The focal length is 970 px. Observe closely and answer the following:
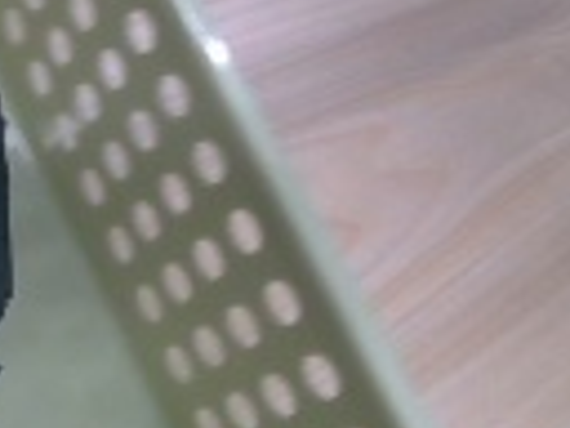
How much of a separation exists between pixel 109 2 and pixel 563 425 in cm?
18.6

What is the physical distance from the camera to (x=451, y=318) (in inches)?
11.44

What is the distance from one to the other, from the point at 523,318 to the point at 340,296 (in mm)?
143

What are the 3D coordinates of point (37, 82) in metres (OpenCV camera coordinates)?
(-0.060, -0.032, 0.231)

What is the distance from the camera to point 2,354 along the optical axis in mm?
226

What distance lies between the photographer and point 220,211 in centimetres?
19.1

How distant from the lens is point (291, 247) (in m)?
0.178

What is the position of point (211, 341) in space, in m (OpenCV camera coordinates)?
(-0.016, 0.026, 0.208)

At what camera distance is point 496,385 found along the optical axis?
289mm

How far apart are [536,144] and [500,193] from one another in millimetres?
28

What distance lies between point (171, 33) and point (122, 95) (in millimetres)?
25

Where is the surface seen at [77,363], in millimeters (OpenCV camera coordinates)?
(-49, 35, 233)

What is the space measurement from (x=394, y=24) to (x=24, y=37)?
0.139 meters

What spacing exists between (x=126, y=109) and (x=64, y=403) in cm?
7.2

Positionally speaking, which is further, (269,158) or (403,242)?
(403,242)

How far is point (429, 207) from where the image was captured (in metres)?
0.302

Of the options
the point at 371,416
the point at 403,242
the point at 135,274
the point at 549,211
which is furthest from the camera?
the point at 549,211

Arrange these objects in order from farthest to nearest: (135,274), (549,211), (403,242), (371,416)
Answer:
(549,211) → (403,242) → (135,274) → (371,416)

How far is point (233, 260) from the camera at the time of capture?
0.633ft

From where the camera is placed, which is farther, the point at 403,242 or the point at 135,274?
the point at 403,242

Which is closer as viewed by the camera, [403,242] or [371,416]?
[371,416]

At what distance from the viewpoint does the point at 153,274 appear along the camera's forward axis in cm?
21.8

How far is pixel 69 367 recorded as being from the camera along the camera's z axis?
9.11 inches
